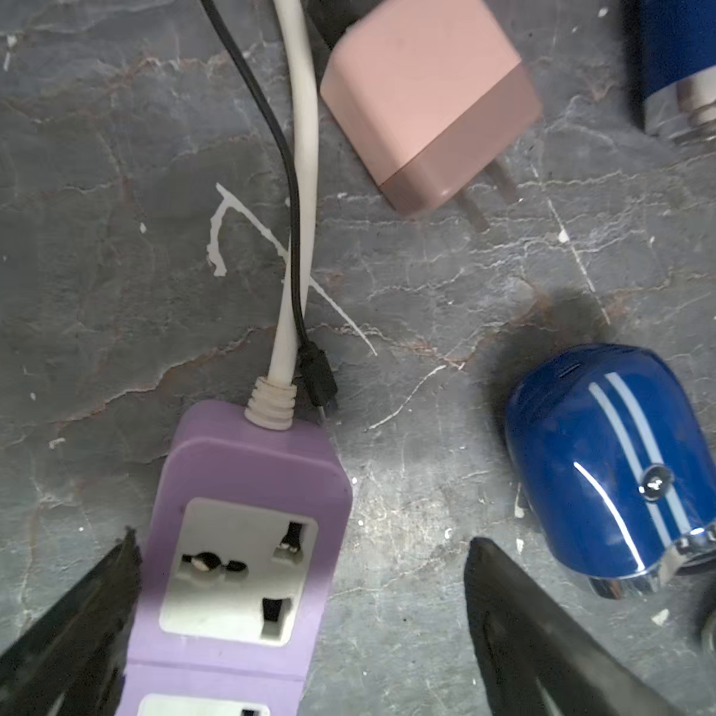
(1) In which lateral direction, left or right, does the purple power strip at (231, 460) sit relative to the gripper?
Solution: To line up with the purple power strip at (231, 460), the gripper must shift left.
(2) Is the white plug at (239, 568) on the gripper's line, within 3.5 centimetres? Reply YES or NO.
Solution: YES
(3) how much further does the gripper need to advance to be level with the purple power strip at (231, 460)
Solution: Looking down the gripper's axis, the fingertips are behind the purple power strip at (231, 460) by 0.5 inches.
